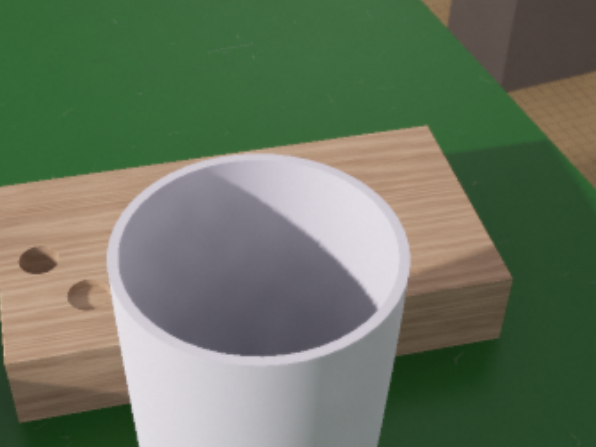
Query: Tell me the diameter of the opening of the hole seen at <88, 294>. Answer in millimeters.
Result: 15
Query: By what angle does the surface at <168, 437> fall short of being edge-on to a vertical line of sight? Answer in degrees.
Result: 2
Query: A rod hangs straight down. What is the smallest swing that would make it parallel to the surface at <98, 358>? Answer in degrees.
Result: 0
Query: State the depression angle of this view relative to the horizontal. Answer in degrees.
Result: 43
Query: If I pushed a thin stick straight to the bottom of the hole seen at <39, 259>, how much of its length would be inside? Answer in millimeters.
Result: 10
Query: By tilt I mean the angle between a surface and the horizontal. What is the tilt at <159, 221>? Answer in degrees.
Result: 89
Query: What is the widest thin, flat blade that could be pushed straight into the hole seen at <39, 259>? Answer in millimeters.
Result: 14
